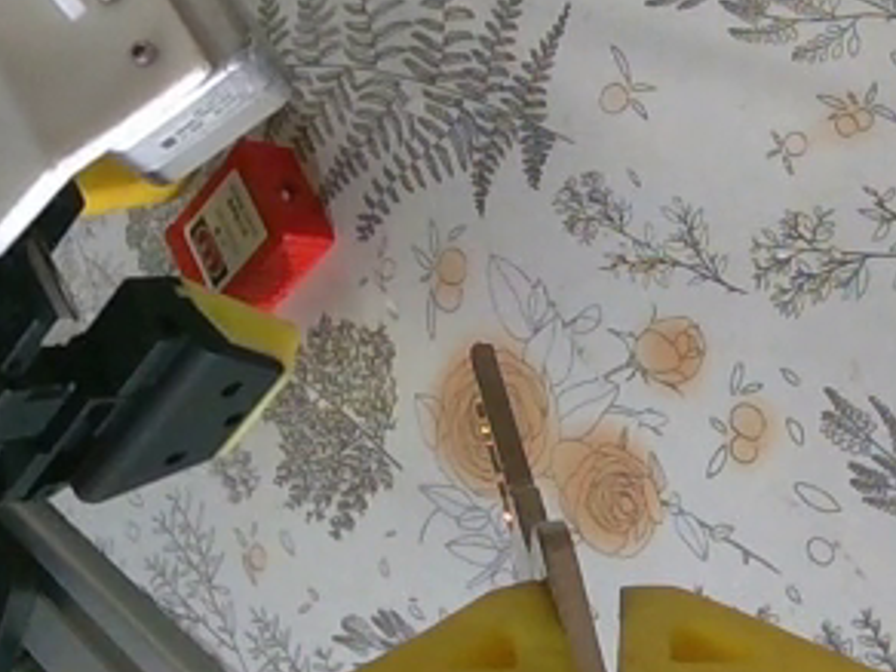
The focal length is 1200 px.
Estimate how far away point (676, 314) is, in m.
0.288
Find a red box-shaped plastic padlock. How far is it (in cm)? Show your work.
Position in the image: (247, 240)
Edge pixels: (204, 184), (304, 275)
Size in pixels = sqrt((304 - 204)^2 + (275 - 184)^2) = 135 px
Actual size ≈ 4.3 cm
Depth = focal length * actual size / size in pixels = 1200 * 4.3 / 135 = 38.2 cm
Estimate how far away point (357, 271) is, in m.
0.350
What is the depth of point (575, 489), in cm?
29.9
